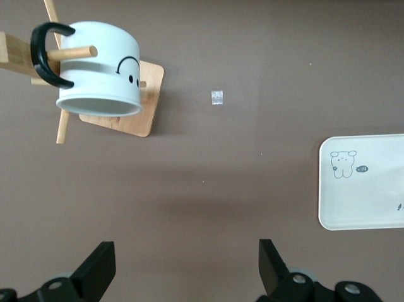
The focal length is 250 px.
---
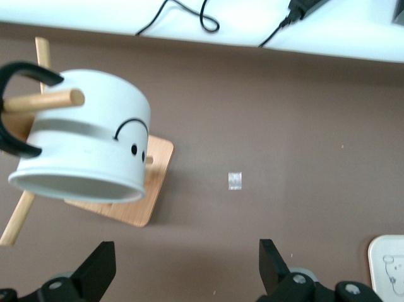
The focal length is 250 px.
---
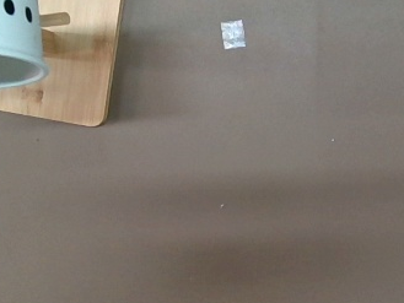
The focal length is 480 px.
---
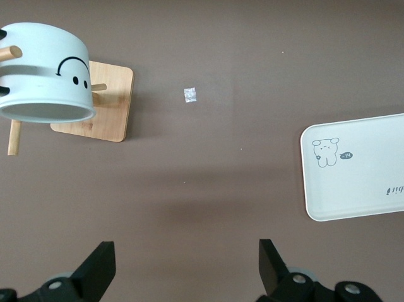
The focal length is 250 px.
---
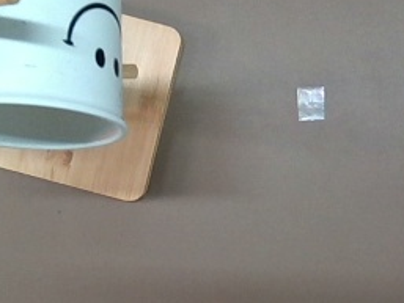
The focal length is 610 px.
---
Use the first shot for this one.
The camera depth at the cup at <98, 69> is 0.252 metres.
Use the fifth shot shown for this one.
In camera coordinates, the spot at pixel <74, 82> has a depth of 0.290 metres.
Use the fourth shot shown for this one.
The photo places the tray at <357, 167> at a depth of 0.544 metres.
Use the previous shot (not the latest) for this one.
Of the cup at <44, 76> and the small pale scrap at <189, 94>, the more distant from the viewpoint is the small pale scrap.
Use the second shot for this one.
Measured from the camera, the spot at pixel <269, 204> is 0.440 metres away.
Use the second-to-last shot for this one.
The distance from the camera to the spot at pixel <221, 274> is 0.572 metres.
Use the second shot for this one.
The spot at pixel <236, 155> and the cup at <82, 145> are 0.331 metres apart.
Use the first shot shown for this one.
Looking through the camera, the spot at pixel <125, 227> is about 0.579 metres away.
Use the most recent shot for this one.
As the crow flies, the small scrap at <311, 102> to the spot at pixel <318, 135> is 0.030 metres.
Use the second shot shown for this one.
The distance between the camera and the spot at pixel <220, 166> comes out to 0.454 metres.
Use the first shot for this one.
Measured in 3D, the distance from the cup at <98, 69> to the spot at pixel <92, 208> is 0.417 metres.
